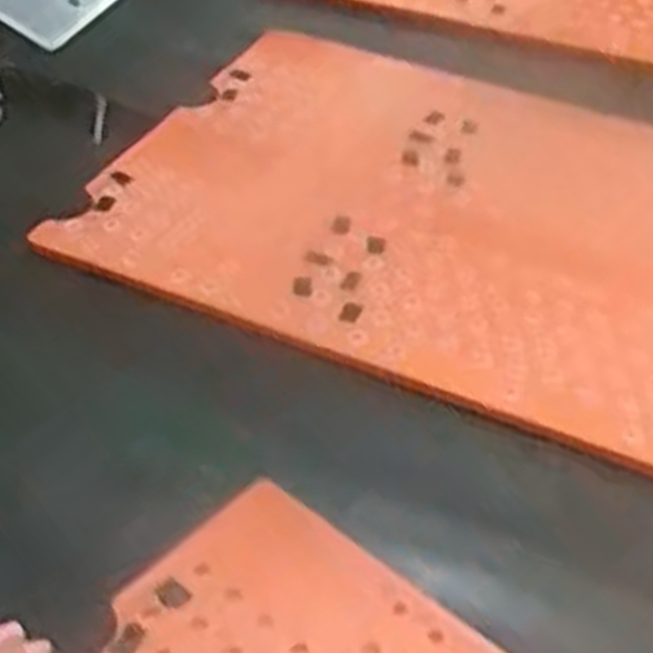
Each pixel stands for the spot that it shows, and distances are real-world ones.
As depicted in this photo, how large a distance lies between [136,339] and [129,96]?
0.289 m

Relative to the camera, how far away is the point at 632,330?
60.4 centimetres

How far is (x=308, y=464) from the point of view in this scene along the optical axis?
558mm

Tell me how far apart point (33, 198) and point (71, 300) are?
11.4 centimetres

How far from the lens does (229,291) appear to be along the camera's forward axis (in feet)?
2.096

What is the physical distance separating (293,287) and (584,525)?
203 millimetres

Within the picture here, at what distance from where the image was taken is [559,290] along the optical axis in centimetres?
62.9

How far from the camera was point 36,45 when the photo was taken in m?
0.882

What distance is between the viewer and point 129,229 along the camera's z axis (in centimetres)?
67.7

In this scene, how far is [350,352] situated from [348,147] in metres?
0.176

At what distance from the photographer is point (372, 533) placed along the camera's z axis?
0.527m

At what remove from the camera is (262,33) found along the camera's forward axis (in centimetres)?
85.4

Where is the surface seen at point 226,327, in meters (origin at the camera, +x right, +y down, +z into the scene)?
(-0.050, 0.000, 0.605)

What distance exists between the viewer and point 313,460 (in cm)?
56.1

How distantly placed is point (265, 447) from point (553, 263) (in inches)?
7.70

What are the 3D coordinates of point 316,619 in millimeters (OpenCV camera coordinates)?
(-4, 119, 487)

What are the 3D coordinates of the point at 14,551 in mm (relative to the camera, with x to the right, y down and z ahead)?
(-138, 99, 536)

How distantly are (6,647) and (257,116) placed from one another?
1.314 ft
